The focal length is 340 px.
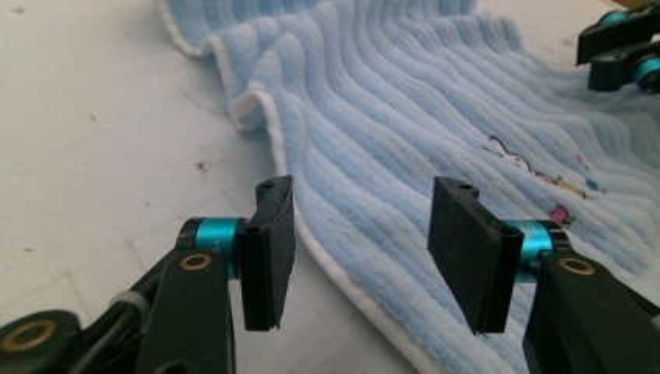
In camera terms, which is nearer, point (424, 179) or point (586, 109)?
point (424, 179)

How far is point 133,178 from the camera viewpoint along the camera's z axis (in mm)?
138

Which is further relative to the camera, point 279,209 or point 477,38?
point 477,38

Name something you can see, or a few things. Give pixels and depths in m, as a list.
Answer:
- towel (405, 156): 0.169 m

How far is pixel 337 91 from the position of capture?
0.629 ft

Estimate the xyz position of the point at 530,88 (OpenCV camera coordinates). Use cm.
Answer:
(13.8, -6.7, 22.9)

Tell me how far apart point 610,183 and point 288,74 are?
0.610 ft

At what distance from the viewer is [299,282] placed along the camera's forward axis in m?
0.124

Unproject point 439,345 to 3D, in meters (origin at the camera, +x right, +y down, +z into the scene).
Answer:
(0.039, 0.056, 0.117)

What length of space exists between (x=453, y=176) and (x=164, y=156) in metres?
0.137

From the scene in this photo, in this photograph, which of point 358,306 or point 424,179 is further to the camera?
point 424,179

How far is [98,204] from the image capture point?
0.128 m

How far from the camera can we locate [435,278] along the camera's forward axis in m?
0.117

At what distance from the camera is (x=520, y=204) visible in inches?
6.55

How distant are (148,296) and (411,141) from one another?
14.0 cm

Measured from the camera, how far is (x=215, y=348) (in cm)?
4.9

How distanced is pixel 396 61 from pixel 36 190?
0.658 feet

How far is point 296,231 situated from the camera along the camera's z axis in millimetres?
124
